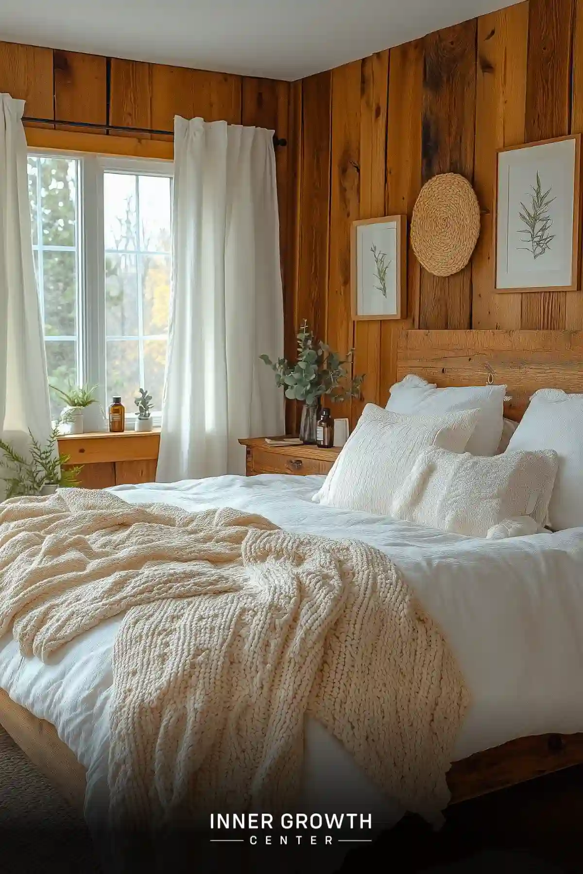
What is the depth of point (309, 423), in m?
4.703
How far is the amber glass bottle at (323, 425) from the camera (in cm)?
451.2
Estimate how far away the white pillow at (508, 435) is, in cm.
359.6
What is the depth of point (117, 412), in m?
4.762
